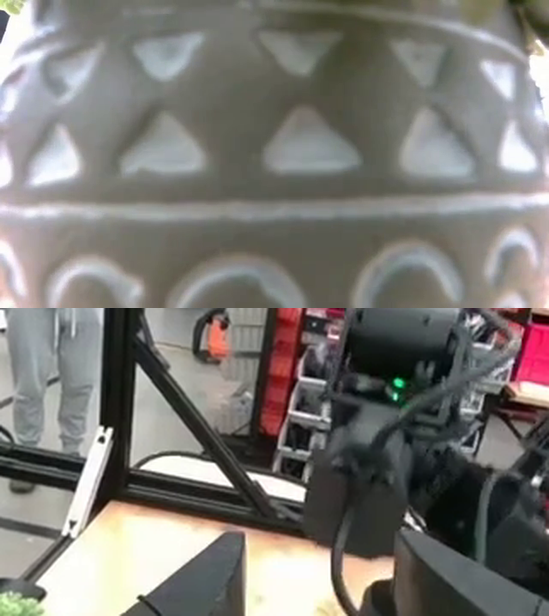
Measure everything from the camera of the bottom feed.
how far behind pixel <85, 521>, depth-wise, is pixel <498, 439>? approx. 2.99 m
Which of pixel <304, 428> and pixel <482, 402> is the camera farther from? pixel <304, 428>
how about pixel <530, 599>, is it farther than 0.03 m from the camera
Write 1 for yes and 0 for no. 1
Which one is less deep in the scene, pixel <324, 312> or pixel <191, 478>? pixel <191, 478>
How far is pixel <498, 439> located from pixel <482, 402>? approx. 1.71 m
Distance from pixel <191, 478> to pixel <304, 428>? approx. 1.78 m
Pixel <530, 599> to pixel <85, 521>, how far? approx. 0.68 m
